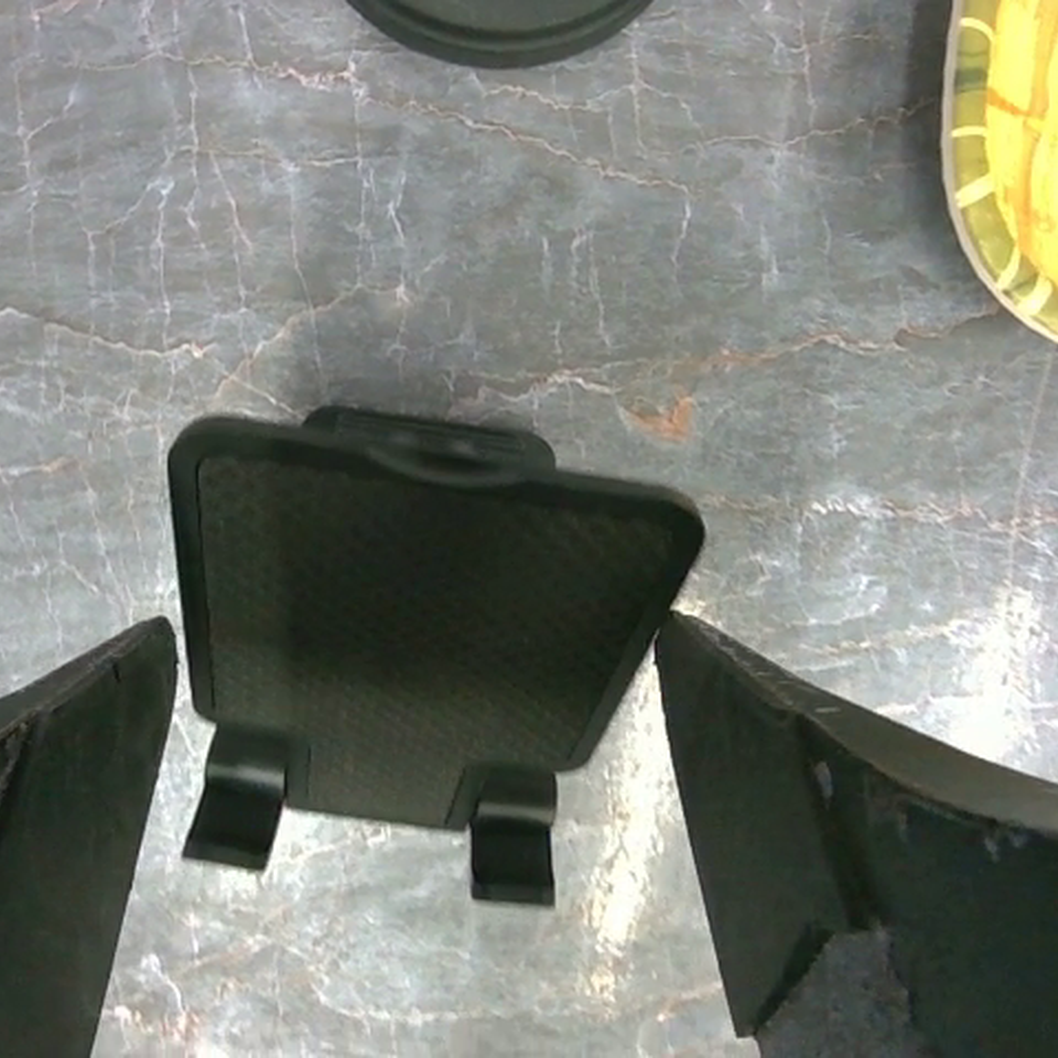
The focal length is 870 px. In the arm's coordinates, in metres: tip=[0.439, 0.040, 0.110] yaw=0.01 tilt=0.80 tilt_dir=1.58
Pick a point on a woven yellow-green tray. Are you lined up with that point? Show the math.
Woven yellow-green tray: pixel (1048, 309)
Spot straight below the gripper: (417, 639)
Offset right in the picture ≈ 0.149 m
Offset up in the picture ≈ 0.066 m
Picture right, in the arm's axes = (cos(yaw), sin(yaw)) = (cos(0.01), sin(0.01)) = (1.000, 0.010)
Picture up, in the arm's axes = (-sin(yaw), cos(yaw)) = (-0.010, 1.000)
Move = offset right × picture right + offset up × picture up = 0.149 × (1.000, 0.010) + 0.066 × (-0.010, 1.000) = (0.148, 0.067) m
Goal = tip + move = (0.439, 0.040) + (0.148, 0.067) = (0.587, 0.107) m
Distance to move = √(0.148² + 0.067²) = 0.162 m
Lined up (within 0.02 m)? 0.162 ≥ 0.02, so no
